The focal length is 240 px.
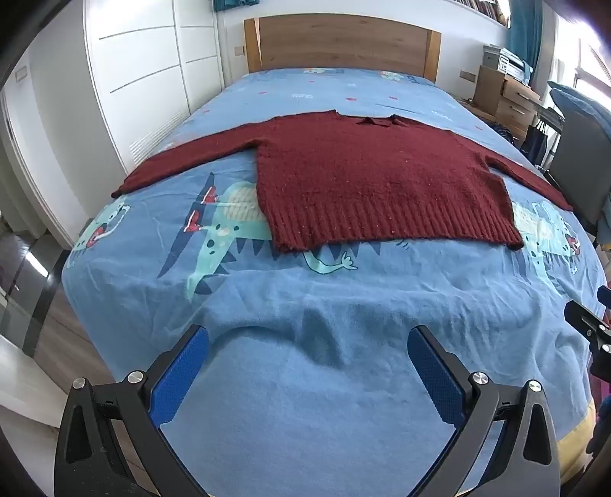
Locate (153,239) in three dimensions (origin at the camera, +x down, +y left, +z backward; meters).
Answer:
(-0.026, 0.237, -0.307)

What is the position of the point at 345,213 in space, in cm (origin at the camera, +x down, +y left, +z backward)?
(-5.8, -5.0, -31.2)

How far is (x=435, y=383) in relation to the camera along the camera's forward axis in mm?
76

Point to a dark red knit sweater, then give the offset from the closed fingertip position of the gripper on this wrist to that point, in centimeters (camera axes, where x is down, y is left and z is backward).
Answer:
(366, 176), offset (-16.5, -9.5, -23.1)

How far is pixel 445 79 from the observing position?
1.334m

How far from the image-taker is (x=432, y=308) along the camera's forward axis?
0.205 metres

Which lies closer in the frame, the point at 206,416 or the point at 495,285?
the point at 206,416

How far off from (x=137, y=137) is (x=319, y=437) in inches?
49.57

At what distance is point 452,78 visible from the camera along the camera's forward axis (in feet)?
4.281

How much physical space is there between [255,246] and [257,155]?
8.49 inches

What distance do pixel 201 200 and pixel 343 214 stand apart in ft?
0.753

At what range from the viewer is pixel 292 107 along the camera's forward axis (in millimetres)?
643

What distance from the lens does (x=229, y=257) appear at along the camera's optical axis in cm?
27.6

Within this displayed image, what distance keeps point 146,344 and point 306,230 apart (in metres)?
0.239

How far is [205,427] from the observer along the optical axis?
142mm

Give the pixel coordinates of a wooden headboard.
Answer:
(341, 39)

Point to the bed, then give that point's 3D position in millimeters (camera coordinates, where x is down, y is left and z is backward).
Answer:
(290, 382), at (102, 14, -172)

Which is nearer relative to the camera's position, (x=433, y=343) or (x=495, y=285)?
(x=433, y=343)

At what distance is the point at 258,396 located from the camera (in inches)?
6.38

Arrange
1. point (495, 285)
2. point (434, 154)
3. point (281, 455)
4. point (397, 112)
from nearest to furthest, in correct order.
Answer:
point (281, 455), point (495, 285), point (434, 154), point (397, 112)
